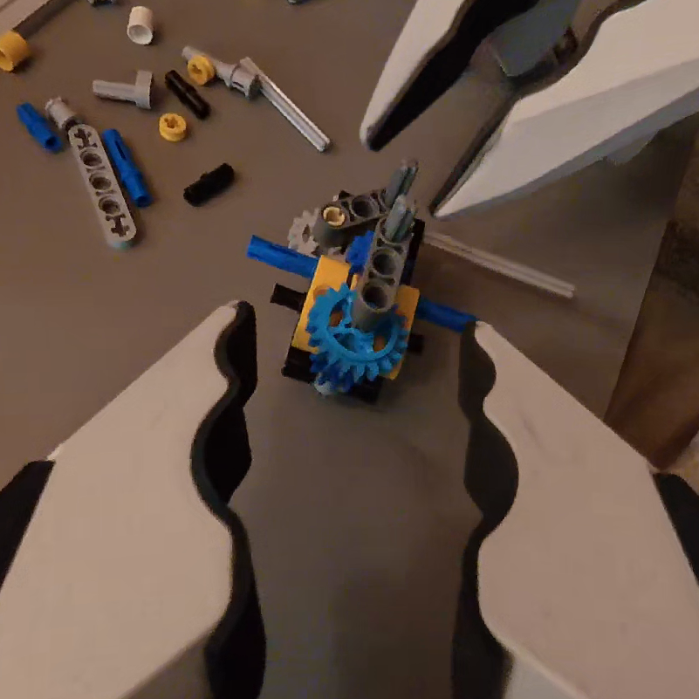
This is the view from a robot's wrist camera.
Operator: What is the distance between the camera and the surface at (x=592, y=148)?
A. 5.7 in B. 2.8 in
Robot: A. 5.7 in
Operator: Compute the norm of the vector from the surface at (x=336, y=0) to the surface at (x=441, y=230).
A. 4.0 in B. 2.0 in C. 2.8 in D. 1.4 in
Robot: A. 4.0 in
Operator: From the camera, how far is the surface at (x=30, y=247)?
A. 14.5 in B. 29.4 in C. 7.1 in D. 59.8 in
Robot: C. 7.1 in
Operator: Report the depth value at the surface at (x=347, y=269).
A. 11.7 in B. 6.3 in
Robot: B. 6.3 in
Operator: Between the surface at (x=441, y=230) and the surface at (x=345, y=324), what's closest to the camera?
A. the surface at (x=345, y=324) B. the surface at (x=441, y=230)
Robot: A. the surface at (x=345, y=324)
Operator: Is distance camera to the surface at (x=142, y=147) smaller than 4 in?
A. No B. Yes
Robot: A. No
Operator: What's the z-distance of the surface at (x=336, y=0) from the camera?
A. 10.2 in B. 48.0 in C. 22.1 in
Robot: A. 10.2 in
